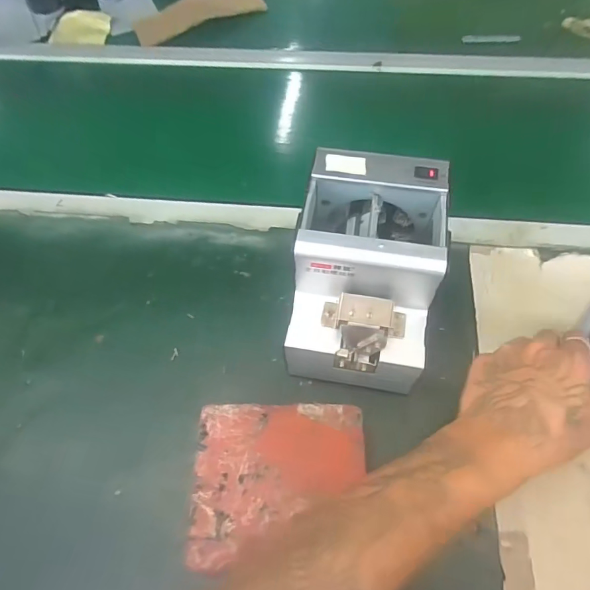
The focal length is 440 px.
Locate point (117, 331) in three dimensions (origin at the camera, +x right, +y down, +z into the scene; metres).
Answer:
(-0.195, 0.040, 0.479)

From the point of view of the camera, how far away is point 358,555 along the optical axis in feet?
0.846

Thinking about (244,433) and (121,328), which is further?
(121,328)

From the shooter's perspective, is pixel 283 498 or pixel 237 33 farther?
pixel 237 33

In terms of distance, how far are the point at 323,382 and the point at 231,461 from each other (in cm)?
12.2

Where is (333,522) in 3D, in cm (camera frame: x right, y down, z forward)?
(2.4, 14.2, 27.1)

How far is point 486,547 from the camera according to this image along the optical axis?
1.197 ft

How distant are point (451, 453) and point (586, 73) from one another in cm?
67.3

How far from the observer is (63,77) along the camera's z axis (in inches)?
51.22

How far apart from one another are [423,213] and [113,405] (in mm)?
383

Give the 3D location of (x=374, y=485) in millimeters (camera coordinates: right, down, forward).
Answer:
(53, 128, 291)

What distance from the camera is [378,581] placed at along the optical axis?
10.18 inches

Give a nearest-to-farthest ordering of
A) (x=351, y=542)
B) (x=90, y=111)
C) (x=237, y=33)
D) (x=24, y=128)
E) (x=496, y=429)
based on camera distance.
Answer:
(x=351, y=542) < (x=496, y=429) < (x=237, y=33) < (x=24, y=128) < (x=90, y=111)

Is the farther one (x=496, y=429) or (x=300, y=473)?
(x=300, y=473)

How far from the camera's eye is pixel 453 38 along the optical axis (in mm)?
868

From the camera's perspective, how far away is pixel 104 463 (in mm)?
475

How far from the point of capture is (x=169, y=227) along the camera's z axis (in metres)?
0.541

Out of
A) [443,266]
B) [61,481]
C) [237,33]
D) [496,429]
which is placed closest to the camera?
[496,429]

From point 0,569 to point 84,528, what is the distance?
77 millimetres

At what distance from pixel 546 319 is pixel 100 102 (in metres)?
1.505

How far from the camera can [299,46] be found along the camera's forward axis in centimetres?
88.9

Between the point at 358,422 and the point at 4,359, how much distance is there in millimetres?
376

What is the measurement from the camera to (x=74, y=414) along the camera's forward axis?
1.487 feet
